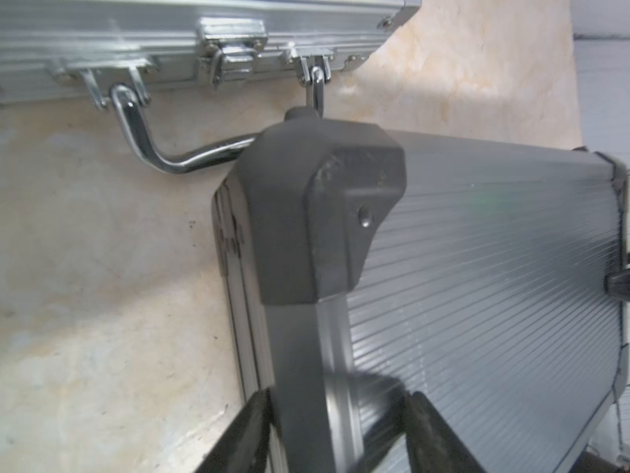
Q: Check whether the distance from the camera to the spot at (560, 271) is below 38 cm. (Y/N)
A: Y.
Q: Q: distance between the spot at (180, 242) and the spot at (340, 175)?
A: 10.3 cm.
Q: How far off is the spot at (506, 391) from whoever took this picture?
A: 12.6 cm.
